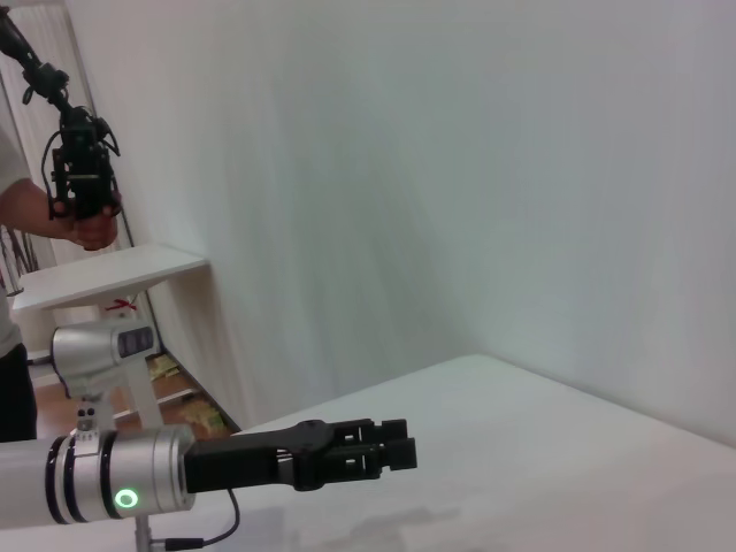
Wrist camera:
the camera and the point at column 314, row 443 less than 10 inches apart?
no

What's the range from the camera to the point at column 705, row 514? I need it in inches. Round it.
around 20 inches

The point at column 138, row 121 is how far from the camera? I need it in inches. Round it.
around 97 inches

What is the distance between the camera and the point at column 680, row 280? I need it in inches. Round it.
around 23 inches

